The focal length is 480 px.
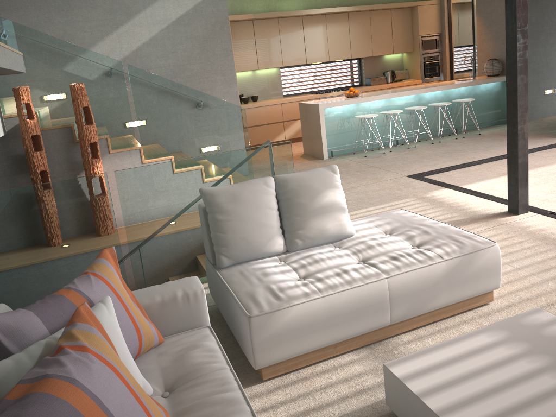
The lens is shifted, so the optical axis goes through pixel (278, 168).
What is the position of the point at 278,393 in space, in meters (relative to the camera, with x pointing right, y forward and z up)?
(0.00, 2.34, -1.10)

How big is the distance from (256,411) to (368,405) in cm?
52

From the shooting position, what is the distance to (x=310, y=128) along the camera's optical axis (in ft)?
26.4

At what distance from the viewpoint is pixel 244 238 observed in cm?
292

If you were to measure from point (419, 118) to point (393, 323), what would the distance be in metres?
6.40

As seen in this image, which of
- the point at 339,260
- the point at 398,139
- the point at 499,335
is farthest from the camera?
the point at 398,139

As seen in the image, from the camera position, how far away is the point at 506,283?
315 centimetres

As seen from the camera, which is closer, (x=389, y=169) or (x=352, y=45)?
(x=389, y=169)

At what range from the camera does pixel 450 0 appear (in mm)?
10422

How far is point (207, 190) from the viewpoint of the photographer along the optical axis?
293cm

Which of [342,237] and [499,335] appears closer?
[499,335]

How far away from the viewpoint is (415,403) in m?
1.89

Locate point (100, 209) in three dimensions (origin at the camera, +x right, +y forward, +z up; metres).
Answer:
(-1.23, 3.32, -0.29)

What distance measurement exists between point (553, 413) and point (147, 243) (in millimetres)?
2631

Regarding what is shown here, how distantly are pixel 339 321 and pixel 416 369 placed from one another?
1.77 ft

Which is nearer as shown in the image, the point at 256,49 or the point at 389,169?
the point at 389,169

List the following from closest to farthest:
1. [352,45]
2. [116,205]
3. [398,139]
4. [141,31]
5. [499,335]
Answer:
[499,335] < [116,205] < [141,31] < [398,139] < [352,45]

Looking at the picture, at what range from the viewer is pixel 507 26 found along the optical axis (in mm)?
4085

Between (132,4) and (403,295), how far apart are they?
541 centimetres

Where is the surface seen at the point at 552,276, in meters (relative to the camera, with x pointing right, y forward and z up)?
(1.82, 3.18, -0.71)

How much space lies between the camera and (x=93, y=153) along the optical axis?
5.10 meters

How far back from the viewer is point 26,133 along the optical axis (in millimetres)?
4712

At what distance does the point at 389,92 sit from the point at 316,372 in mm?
6583
